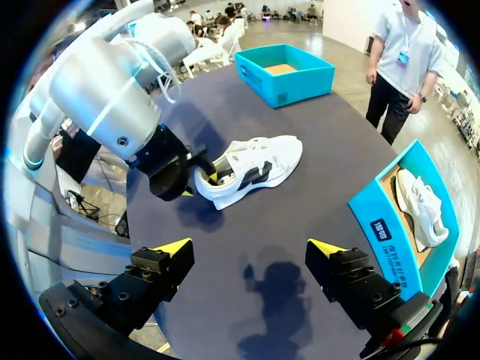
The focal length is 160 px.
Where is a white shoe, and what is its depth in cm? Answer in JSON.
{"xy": [255, 168], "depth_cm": 34.5}
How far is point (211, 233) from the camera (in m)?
0.376
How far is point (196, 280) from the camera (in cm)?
32.7
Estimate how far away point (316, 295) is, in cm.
27.8
